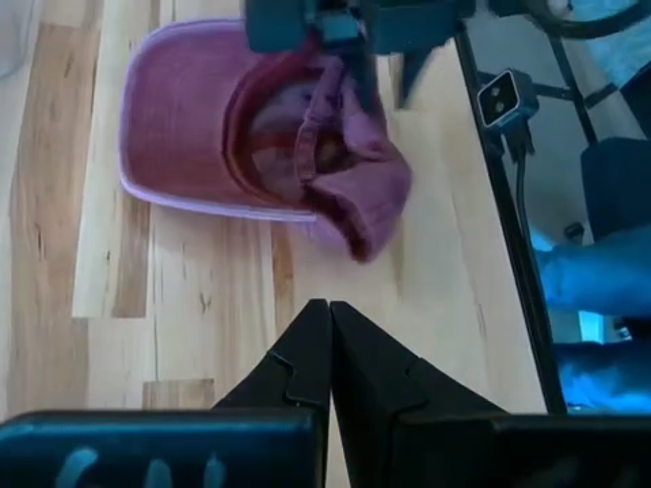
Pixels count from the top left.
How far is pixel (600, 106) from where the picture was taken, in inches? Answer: 90.7 in
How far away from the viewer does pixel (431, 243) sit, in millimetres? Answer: 397 mm
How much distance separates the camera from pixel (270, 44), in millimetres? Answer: 286 mm
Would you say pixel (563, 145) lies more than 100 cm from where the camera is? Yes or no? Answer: Yes
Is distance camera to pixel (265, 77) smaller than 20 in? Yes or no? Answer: Yes
